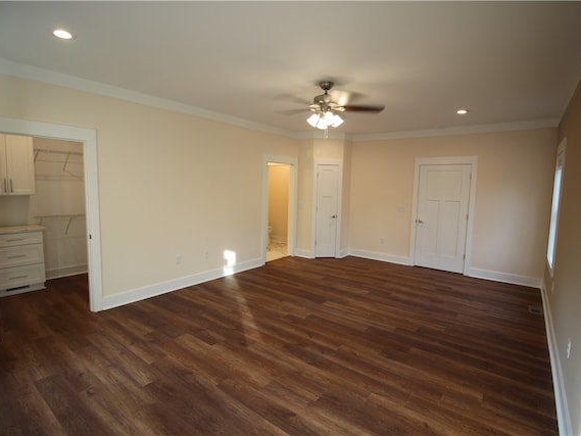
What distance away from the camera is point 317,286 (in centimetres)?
483

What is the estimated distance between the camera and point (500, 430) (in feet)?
6.58

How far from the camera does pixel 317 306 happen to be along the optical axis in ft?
13.2

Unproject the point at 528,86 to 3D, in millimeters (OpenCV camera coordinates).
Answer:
(2512, -1389, 3184)

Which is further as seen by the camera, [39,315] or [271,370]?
[39,315]

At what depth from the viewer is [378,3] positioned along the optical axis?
1.85 metres

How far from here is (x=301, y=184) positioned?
21.7 feet

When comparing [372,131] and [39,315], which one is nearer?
[39,315]

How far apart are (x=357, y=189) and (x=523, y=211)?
2.97 m

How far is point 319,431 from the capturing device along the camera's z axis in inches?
78.9

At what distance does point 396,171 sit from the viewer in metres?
6.16

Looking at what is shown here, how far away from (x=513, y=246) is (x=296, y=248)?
13.1 ft

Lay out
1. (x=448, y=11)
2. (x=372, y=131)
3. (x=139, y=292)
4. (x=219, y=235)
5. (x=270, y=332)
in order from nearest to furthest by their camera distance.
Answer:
1. (x=448, y=11)
2. (x=270, y=332)
3. (x=139, y=292)
4. (x=219, y=235)
5. (x=372, y=131)

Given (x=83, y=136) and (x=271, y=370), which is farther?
(x=83, y=136)

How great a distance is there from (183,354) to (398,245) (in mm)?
4731

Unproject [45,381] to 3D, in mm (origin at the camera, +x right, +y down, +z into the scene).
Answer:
(-1941, 1296, 2494)

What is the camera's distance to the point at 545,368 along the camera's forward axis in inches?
106

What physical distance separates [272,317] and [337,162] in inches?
151

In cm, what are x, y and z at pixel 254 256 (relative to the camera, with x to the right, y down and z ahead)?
(-67, 73, 582)

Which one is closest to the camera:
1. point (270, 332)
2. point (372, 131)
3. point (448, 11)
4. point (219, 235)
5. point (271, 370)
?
point (448, 11)

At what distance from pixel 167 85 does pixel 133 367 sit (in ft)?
9.62

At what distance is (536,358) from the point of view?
112 inches

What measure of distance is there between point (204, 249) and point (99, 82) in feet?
8.50
